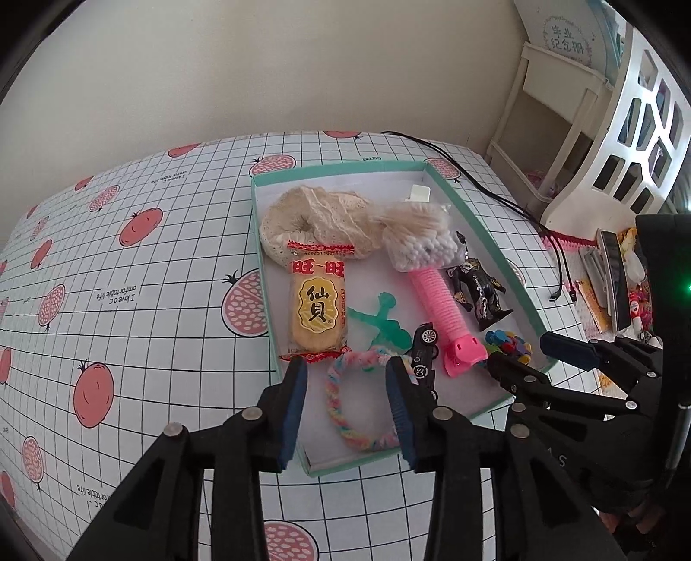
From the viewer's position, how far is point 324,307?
0.186m

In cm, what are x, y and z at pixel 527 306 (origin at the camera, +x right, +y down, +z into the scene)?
(17.8, 1.7, 21.2)

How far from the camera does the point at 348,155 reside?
14.10 inches

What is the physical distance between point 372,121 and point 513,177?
28.5 centimetres

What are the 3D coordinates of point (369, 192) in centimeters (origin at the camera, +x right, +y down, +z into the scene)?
(3.0, -11.4, 29.6)

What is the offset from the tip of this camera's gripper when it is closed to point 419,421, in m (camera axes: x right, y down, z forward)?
(0.024, 0.008, -0.055)

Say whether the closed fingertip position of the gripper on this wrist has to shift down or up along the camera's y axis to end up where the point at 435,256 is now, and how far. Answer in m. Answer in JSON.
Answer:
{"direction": "up", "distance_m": 0.062}

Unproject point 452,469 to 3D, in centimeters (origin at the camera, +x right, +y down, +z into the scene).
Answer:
(2.8, 4.7, 5.2)

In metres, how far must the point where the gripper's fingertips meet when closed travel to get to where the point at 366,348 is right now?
0.071

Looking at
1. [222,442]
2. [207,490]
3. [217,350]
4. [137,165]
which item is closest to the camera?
[222,442]

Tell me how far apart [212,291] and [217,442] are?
178 mm

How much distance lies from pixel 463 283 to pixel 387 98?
0.385m

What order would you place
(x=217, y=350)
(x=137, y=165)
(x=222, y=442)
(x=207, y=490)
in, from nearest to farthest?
(x=222, y=442)
(x=207, y=490)
(x=217, y=350)
(x=137, y=165)

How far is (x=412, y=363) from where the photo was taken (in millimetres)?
176

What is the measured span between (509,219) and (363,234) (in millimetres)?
246

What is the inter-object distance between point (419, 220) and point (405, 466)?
19.5cm

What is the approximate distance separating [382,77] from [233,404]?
52.4cm

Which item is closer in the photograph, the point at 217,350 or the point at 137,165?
the point at 217,350

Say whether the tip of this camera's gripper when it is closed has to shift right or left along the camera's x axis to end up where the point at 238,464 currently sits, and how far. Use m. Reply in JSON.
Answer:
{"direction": "left", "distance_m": 0.028}

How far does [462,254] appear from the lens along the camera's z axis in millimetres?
215

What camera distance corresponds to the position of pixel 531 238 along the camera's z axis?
300 millimetres

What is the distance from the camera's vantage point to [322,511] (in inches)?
5.26

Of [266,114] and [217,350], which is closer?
[217,350]

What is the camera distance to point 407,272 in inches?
9.18

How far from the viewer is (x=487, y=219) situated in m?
0.309

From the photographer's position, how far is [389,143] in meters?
0.395

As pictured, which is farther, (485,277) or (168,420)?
(485,277)
